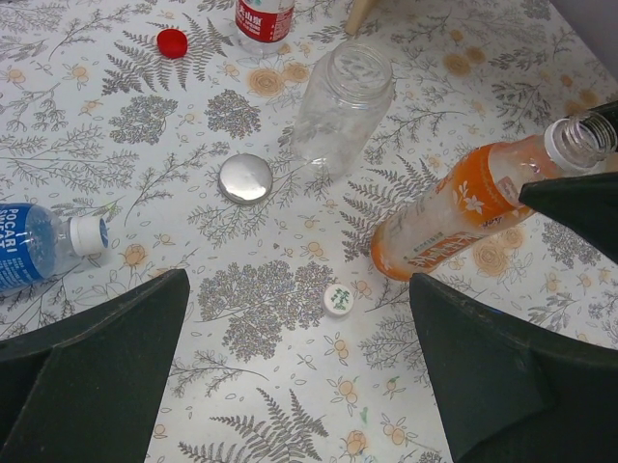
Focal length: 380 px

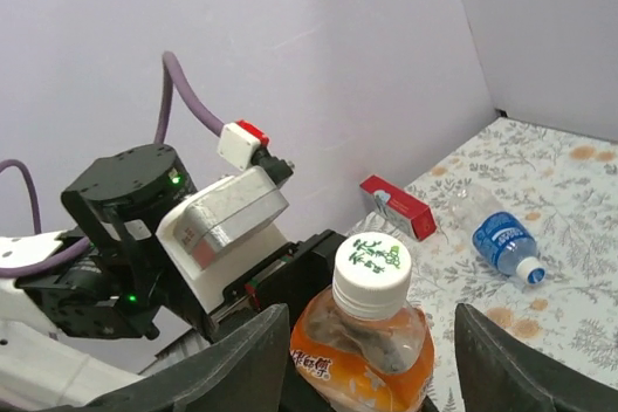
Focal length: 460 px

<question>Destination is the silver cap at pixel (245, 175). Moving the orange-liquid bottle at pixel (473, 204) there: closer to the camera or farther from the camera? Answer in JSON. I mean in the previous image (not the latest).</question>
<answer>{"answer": "farther"}</answer>
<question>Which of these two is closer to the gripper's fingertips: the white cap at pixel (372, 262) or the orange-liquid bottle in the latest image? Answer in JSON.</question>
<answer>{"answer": "white cap"}</answer>
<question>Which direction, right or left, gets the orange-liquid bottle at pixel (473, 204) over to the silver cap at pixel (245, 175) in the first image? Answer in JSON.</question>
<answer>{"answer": "left"}</answer>
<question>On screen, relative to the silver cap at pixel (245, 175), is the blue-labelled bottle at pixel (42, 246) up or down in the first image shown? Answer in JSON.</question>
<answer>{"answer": "down"}</answer>
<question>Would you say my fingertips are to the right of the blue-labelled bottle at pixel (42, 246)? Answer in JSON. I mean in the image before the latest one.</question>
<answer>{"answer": true}</answer>
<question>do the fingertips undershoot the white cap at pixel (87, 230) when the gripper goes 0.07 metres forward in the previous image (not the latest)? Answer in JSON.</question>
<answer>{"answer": true}</answer>
